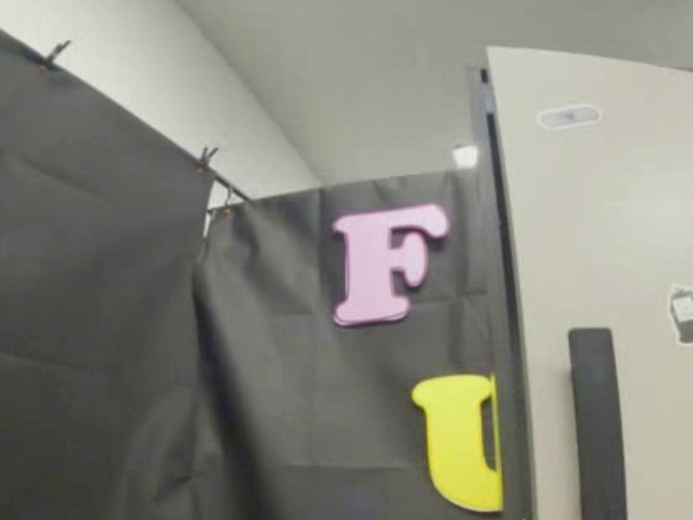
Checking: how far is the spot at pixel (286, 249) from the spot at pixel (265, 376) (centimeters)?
39.8cm.
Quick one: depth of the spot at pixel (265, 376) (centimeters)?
115.3cm.
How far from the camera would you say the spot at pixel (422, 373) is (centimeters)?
108.2cm.
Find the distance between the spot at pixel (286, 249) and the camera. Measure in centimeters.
138.7cm.
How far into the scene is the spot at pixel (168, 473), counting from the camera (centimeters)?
97.5cm.
